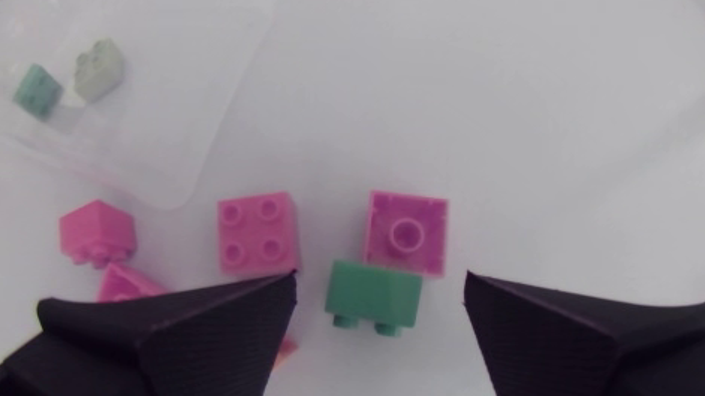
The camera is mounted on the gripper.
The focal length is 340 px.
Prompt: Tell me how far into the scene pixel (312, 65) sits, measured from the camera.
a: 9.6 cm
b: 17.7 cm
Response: b

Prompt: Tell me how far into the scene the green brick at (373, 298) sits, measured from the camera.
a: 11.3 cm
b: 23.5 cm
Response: a

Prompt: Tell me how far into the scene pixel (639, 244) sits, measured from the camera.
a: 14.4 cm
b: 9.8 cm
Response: a

